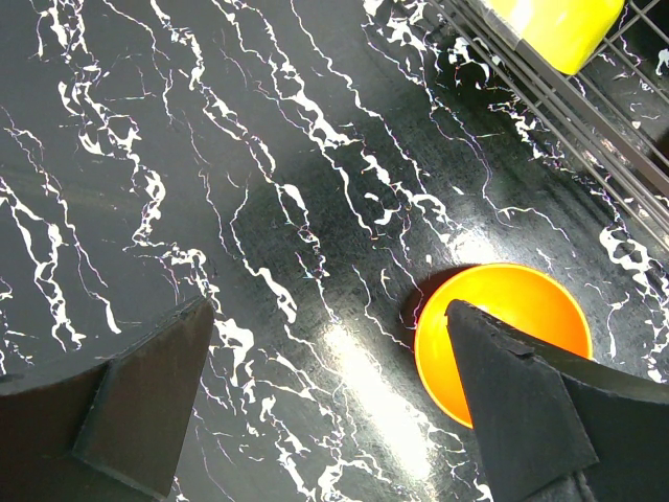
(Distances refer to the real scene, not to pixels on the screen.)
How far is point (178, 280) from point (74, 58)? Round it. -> 23cm
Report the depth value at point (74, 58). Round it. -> 37cm
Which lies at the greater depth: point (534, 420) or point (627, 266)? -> point (627, 266)
